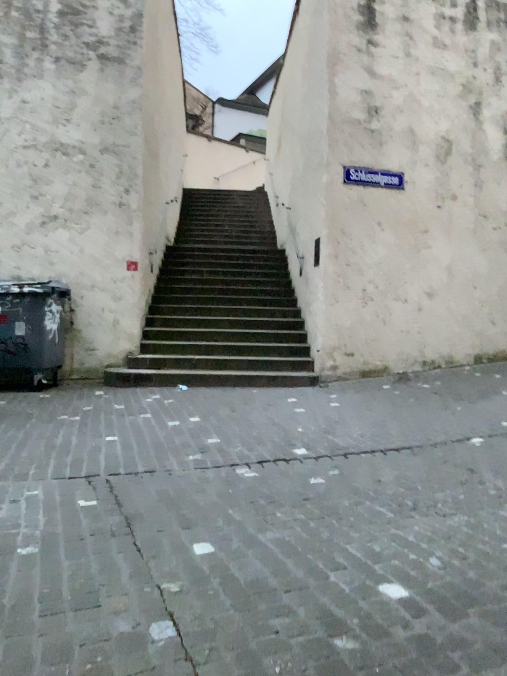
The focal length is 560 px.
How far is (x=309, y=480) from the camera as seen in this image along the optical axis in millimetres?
3688

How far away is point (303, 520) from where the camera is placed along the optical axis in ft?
9.55

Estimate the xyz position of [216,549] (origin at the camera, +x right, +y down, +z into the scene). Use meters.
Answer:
(-0.16, 0.97, 2.49)

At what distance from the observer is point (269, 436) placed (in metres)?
4.96

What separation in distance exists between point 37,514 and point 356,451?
250 centimetres

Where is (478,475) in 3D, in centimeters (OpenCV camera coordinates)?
(150, 96, 375)

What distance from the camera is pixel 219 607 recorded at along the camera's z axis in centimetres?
198

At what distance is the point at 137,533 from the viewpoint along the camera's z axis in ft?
8.75

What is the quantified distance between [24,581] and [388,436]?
3487mm

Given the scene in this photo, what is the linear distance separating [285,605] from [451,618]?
1.89ft

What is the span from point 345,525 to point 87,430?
2849 millimetres

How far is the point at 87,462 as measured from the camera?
4.00m

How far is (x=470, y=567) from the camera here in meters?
2.34

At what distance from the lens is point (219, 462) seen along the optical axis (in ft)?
13.5

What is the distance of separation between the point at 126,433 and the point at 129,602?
9.76 feet

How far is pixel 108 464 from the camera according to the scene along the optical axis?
12.9ft

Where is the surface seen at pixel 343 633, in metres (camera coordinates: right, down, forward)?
(0.30, 0.99, 1.83)
